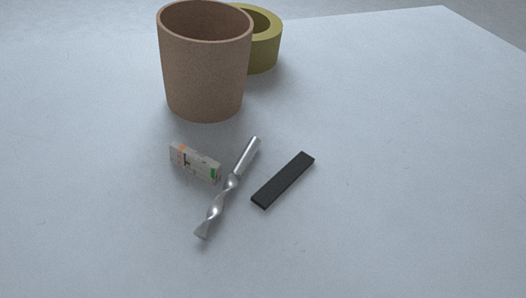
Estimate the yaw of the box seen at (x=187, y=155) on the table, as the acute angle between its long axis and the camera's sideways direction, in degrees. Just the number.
29
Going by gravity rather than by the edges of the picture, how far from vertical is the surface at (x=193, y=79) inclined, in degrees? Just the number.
2
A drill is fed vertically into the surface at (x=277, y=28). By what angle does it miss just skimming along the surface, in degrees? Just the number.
90
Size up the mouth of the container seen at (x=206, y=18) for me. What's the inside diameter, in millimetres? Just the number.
86
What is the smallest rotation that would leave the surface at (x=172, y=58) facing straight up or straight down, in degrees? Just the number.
89
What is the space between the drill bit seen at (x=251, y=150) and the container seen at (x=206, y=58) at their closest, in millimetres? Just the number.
43
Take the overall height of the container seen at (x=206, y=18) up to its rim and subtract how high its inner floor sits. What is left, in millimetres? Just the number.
95
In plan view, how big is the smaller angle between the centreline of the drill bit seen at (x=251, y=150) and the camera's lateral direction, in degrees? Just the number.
70
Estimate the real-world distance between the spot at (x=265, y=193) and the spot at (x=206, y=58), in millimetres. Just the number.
133
